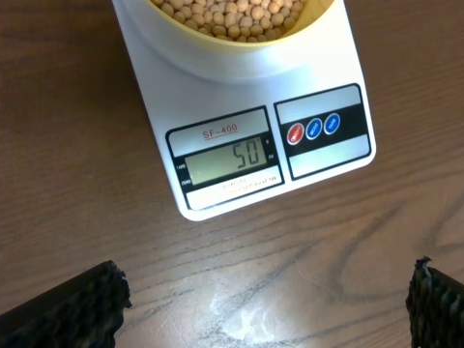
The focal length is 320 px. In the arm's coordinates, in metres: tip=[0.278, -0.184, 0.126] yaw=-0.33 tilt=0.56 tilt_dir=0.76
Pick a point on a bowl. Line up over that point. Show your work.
Bowl: pixel (240, 28)
Going straight down, the gripper lands at: (217, 227)
Gap right in the image ≈ 0.004 m
Gap up in the image ≈ 0.115 m
Image right, in the arm's axes = (cos(yaw), sin(yaw)) = (cos(-0.33), sin(-0.33)) = (0.946, -0.324)
Image up, in the arm's axes = (-sin(yaw), cos(yaw)) = (0.324, 0.946)
Move = gap right × image right + gap up × image up = 0.004 × (0.946, -0.324) + 0.115 × (0.324, 0.946) = (0.041, 0.107) m
Goal = tip + move = (0.278, -0.184) + (0.041, 0.107) = (0.319, -0.077) m
Distance to move = √(0.041² + 0.107²) = 0.115 m
Lined up before moving (within 0.02 m)? 0.115 ≥ 0.02, so no
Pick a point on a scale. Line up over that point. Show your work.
Scale: pixel (248, 92)
Going straight down, the gripper lands at: (217, 227)
Gap right in the image ≈ 0.016 m
Gap up in the image ≈ 0.091 m
Image right, in the arm's axes = (cos(yaw), sin(yaw)) = (cos(-0.33), sin(-0.33)) = (0.946, -0.324)
Image up, in the arm's axes = (-sin(yaw), cos(yaw)) = (0.324, 0.946)
Move = gap right × image right + gap up × image up = 0.016 × (0.946, -0.324) + 0.091 × (0.324, 0.946) = (0.045, 0.081) m
Goal = tip + move = (0.278, -0.184) + (0.045, 0.081) = (0.323, -0.103) m
Distance to move = √(0.045² + 0.081²) = 0.093 m
Lined up before moving (within 0.02 m)? 0.093 ≥ 0.02, so no
